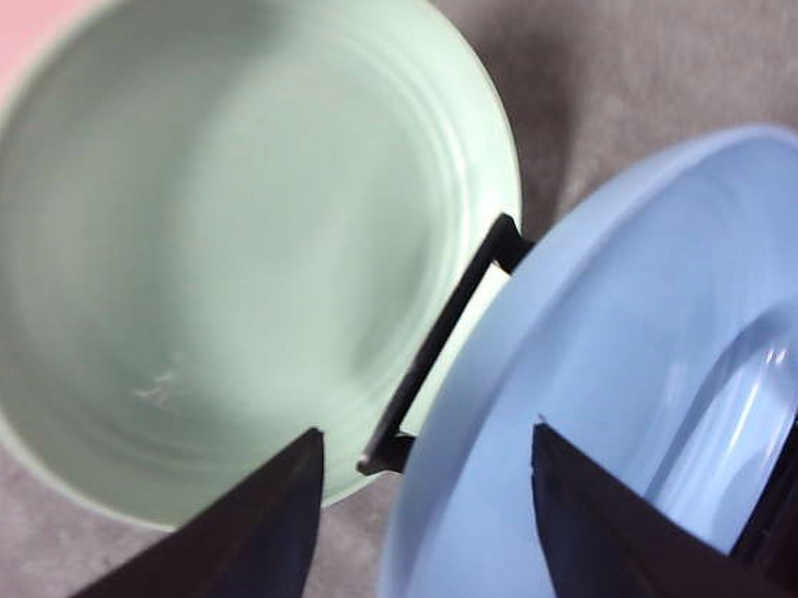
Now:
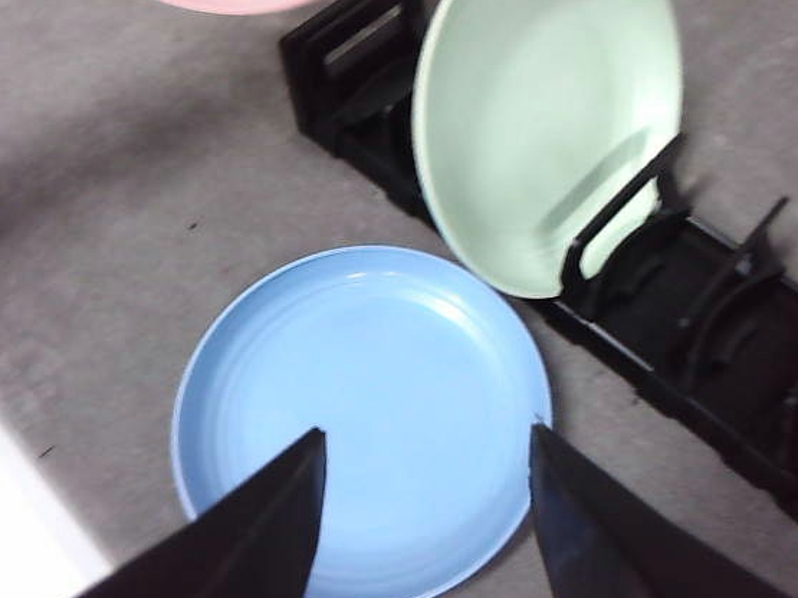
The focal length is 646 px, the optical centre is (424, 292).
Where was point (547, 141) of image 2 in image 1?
[316, 260]
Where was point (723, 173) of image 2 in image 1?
[624, 158]
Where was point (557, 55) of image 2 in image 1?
[273, 147]
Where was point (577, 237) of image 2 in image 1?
[365, 452]
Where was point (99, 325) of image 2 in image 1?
out of view
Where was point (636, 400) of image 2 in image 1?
hidden
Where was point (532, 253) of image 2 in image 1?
[350, 409]
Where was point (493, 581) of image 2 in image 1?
out of view
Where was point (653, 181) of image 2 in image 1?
[492, 266]
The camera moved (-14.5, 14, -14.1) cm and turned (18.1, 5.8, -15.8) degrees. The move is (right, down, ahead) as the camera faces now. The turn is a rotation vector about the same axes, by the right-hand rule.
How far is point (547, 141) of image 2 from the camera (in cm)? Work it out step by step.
Match in image 1: (316, 260)
Lens distortion: small
Without the rotation = (316, 260) rotated by (-18.1, -5.8, 15.8) degrees = (228, 428)
Shift in x = 228 - 547 = -319 px
Pixels from centre = 228 - 424 = -196 px
Depth = (focal length × move right - pixels from centre × move ahead) / shift = (646 × (-14.5) - (-196) × (-14.1)) / (-319) = (-9367 - 2763.6) / (-319) = -12130.6 / (-319) = 38.0 cm
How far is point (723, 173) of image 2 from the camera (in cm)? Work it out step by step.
Match in image 1: (624, 158)
Lens distortion: small
Without the rotation = (624, 158) rotated by (-18.1, -5.8, 15.8) degrees = (554, 412)
Shift in y = 412 - 173 = 239 px
Pixels from centre = 412 - 292 = 120 px
Depth = (focal length × move down - pixels from centre × move ahead) / shift = (646 × 14 - 120 × (-14.1)) / 239 = (9044 - (-1692)) / 239 = 10736 / 239 = 44.9 cm
